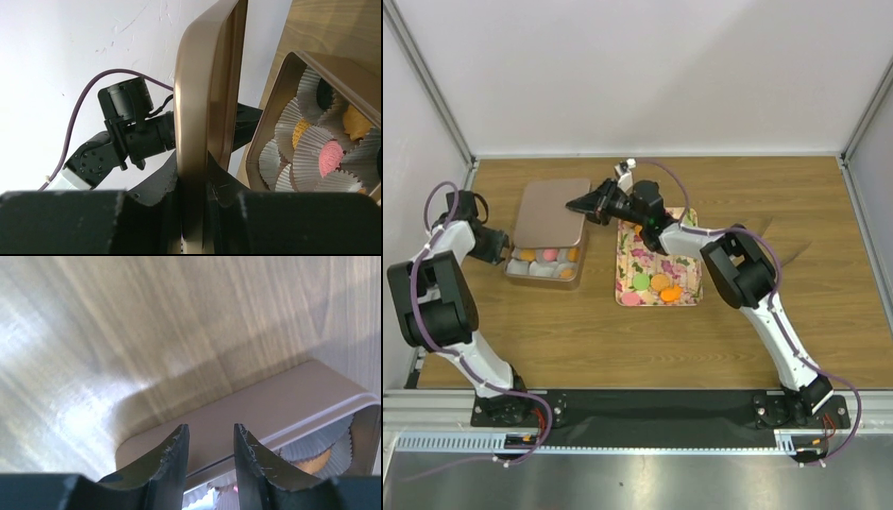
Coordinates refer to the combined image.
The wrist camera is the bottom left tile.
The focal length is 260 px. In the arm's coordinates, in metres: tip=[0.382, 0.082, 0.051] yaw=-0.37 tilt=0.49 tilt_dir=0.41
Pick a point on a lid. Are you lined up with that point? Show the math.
Lid: pixel (276, 403)
Spot straight below the gripper: (190, 397)
Gap right in the picture: about 0.053 m
Gap up in the picture: about -0.001 m
Picture right, in the arm's axes = (cos(yaw), sin(yaw)) = (cos(-0.37), sin(-0.37)) = (0.932, -0.362)
Picture up, in the arm's axes = (-sin(yaw), cos(yaw)) = (0.362, 0.932)
Move = gap right * picture right + gap up * picture up = 0.053 * (0.932, -0.362) + (-0.001) * (0.362, 0.932) = (0.049, -0.020) m
Goal = tip + move = (0.382, 0.082) + (0.049, -0.020) = (0.431, 0.062) m
Length of the move = sqrt(0.049^2 + (-0.020)^2) = 0.053 m
Lined up (within 0.02 m)? 0.053 >= 0.02, so no
